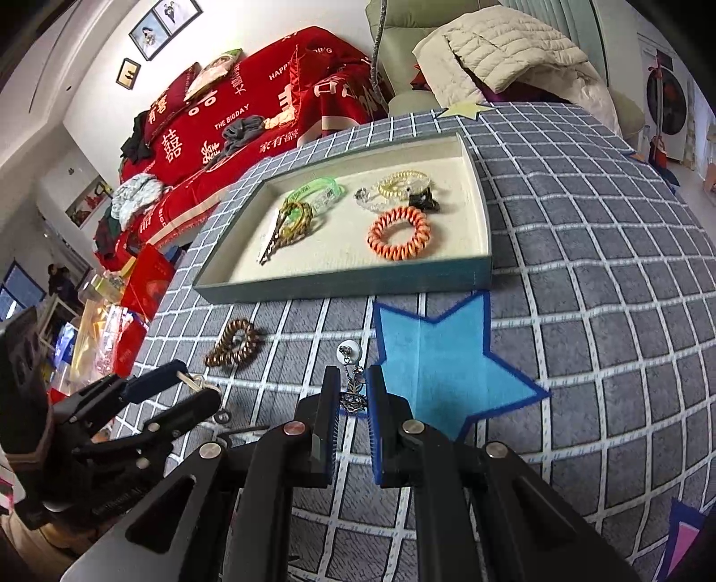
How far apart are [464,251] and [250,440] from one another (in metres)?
0.219

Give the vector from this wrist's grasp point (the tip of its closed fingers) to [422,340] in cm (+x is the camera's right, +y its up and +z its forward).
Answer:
(4.6, 1.4, 4.6)

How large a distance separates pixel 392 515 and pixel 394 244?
20.3cm

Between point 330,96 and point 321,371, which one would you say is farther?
point 330,96

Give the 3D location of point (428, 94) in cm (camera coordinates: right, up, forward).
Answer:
(23.5, 63.7, 62.5)

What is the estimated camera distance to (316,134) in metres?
0.888

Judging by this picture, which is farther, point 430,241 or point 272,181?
point 272,181

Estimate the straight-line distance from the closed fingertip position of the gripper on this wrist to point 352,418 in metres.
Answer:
0.048

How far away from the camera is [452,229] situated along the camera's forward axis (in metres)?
0.219

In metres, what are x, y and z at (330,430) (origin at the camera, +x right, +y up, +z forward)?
(-0.006, -0.039, 0.080)

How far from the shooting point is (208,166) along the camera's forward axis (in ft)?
4.293

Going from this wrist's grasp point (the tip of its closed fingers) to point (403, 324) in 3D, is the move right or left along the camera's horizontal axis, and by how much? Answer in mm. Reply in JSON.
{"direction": "right", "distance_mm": 36}

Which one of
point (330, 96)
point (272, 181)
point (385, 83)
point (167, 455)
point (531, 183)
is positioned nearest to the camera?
point (167, 455)

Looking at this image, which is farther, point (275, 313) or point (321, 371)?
point (275, 313)

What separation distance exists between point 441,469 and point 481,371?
103 mm

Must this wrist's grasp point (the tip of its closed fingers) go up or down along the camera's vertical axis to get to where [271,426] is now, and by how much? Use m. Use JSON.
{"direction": "down", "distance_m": 0.050}

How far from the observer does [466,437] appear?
13.1 centimetres

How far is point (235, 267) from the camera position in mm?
317

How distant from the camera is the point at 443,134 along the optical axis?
26.4 centimetres

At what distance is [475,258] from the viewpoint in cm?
15.3

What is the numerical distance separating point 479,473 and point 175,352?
326mm

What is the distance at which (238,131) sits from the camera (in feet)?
3.862

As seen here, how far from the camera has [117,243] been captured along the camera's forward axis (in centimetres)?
172.1

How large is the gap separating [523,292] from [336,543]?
201 mm

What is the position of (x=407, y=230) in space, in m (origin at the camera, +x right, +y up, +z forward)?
(0.050, 0.067, 0.236)

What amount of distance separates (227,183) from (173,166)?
40.50 inches

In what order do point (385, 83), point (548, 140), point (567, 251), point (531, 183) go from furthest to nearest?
point (385, 83), point (548, 140), point (531, 183), point (567, 251)
